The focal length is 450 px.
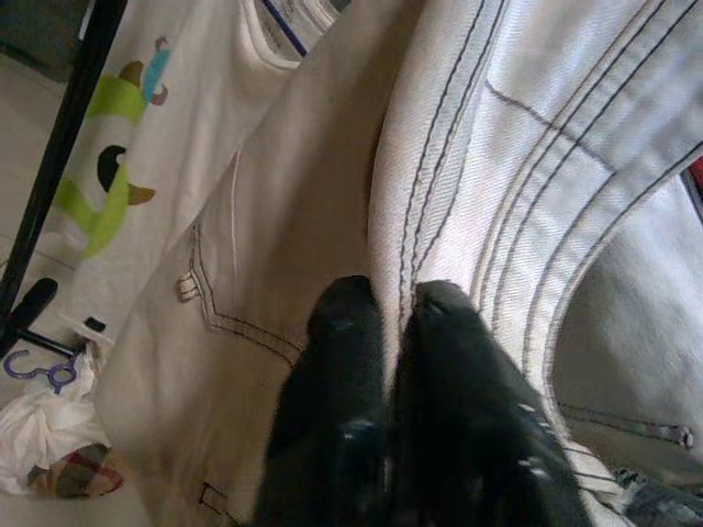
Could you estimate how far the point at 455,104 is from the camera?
8.6cm

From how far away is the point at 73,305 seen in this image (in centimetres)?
59.2

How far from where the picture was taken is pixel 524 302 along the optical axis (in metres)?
0.111

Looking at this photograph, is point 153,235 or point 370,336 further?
point 153,235

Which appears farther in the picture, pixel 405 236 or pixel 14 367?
pixel 14 367

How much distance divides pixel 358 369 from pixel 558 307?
0.240ft

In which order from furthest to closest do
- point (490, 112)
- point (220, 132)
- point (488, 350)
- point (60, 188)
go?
point (60, 188) > point (220, 132) > point (490, 112) > point (488, 350)

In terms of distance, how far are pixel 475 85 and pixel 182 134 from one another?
15.94 inches

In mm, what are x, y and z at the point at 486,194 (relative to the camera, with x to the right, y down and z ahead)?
(30, -16, 102)

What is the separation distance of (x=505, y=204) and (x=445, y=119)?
0.030 meters

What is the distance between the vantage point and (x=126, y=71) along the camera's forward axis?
0.471m

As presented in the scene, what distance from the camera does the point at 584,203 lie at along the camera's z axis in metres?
0.110

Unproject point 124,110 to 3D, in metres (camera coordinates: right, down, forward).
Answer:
(-0.250, -0.166, 0.479)

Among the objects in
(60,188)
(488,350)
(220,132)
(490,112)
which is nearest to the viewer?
(488,350)

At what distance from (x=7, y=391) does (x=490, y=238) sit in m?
0.863

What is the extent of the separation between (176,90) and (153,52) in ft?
0.184

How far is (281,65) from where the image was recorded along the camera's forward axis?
1.189 feet

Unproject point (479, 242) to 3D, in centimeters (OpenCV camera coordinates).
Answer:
(2.8, -0.5, 10.3)

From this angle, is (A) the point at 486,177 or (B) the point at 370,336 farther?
(A) the point at 486,177

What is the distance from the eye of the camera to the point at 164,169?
45.8cm

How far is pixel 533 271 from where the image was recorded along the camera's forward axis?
11.0 centimetres

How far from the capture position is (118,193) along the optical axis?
19.40 inches

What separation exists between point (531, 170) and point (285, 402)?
0.259ft
